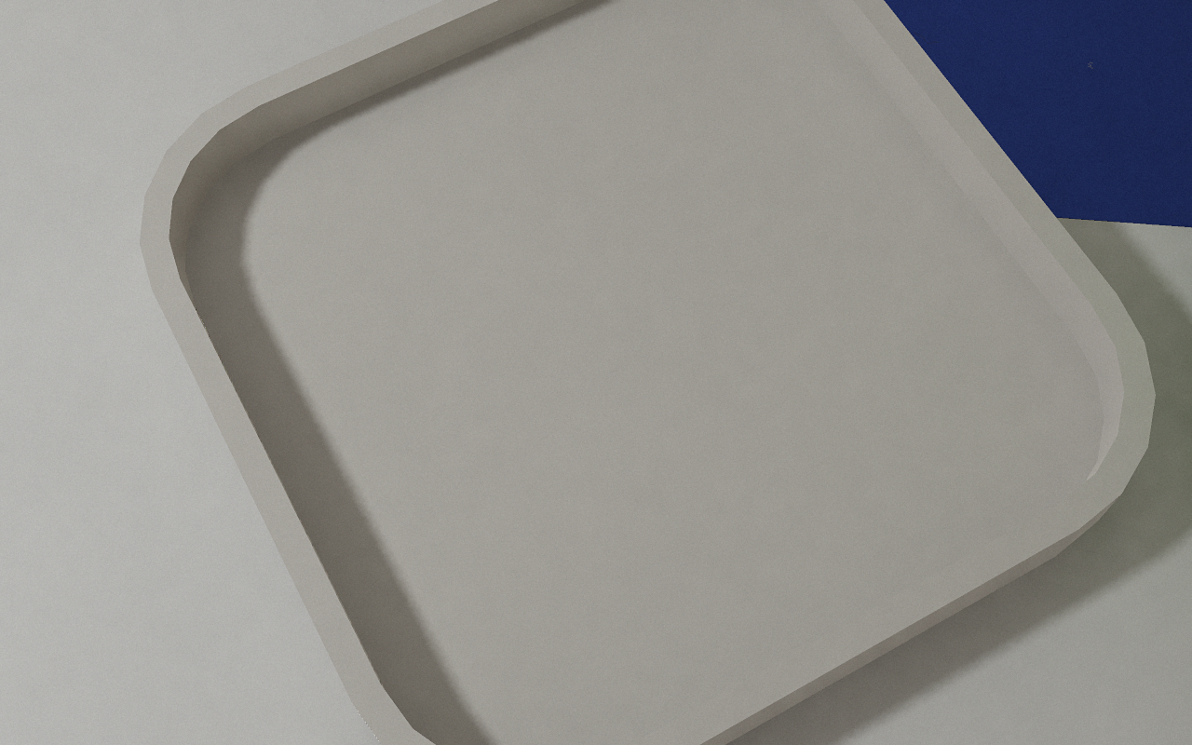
The surface at 567,125 has a depth from the camera of 34.0 centimeters.
The depth gap between the surface at 581,744 and the farther surface at 257,150 is 5.6 centimeters.
The straight-line distance between the surface at 778,290 and the surface at 581,744 is 10.5 centimeters.
The surface at 257,150 and the surface at 567,125 are 7.0 centimeters apart.
Relative to the camera, the surface at 641,29 sits at a depth of 35.1 centimeters.
From the look of it, the surface at 778,290 is 32.2 centimeters from the camera.
Measured from the camera, the surface at 404,89 is 34.4 centimeters away.
